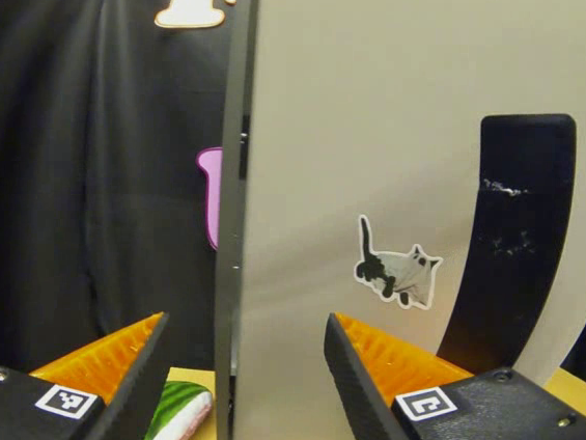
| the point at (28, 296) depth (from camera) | 50.6 cm |
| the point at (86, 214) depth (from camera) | 69.2 cm |
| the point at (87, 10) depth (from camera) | 54.3 cm |
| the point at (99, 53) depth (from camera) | 61.6 cm |
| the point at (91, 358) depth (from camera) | 9.0 cm |
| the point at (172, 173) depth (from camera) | 70.5 cm |
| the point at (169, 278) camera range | 76.0 cm |
